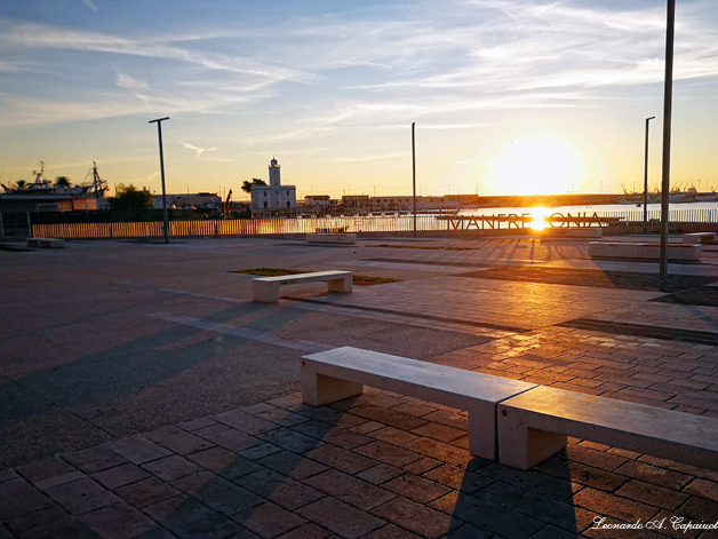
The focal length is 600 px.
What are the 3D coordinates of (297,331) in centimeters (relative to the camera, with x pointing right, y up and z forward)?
(-94, -95, 913)

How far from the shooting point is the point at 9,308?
11988mm

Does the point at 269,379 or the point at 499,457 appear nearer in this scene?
the point at 499,457

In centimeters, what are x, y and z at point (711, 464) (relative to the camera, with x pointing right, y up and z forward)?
(206, -113, 346)

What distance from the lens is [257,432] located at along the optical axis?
5.08 meters

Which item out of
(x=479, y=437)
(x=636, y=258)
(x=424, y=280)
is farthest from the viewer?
(x=636, y=258)

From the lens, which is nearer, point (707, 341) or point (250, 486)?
point (250, 486)

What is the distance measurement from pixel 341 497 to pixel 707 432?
93.0 inches

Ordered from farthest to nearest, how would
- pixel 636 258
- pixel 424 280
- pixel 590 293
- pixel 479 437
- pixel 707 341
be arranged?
1. pixel 636 258
2. pixel 424 280
3. pixel 590 293
4. pixel 707 341
5. pixel 479 437

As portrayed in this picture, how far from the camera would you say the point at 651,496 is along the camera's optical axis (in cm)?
383

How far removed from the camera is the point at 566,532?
3413 millimetres

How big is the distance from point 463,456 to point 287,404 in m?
1.96

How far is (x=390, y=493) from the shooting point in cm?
392

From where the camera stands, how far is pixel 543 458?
14.5 ft

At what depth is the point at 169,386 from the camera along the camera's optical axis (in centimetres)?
646

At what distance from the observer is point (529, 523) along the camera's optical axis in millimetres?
3527

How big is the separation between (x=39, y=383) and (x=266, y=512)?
4.19m

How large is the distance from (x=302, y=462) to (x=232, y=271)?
46.1ft

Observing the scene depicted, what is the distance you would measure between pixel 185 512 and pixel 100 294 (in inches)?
435

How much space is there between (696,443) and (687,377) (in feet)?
10.3

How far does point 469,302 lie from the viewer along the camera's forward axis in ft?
38.0

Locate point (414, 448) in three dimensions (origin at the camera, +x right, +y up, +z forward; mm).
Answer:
(436, -1402, 4682)
